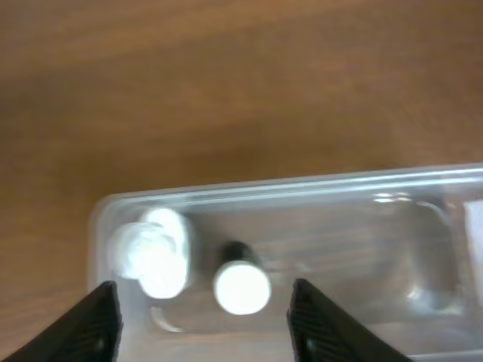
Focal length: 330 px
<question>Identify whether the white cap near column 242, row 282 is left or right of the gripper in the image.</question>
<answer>right</answer>
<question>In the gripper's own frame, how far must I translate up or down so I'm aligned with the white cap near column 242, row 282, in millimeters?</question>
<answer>down by 69mm</answer>
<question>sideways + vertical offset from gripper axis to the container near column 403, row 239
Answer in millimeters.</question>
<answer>right by 185mm and down by 113mm</answer>
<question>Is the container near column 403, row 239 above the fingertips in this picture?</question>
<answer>yes</answer>
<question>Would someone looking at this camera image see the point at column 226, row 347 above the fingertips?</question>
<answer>no</answer>
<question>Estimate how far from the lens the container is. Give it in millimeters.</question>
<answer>308mm</answer>
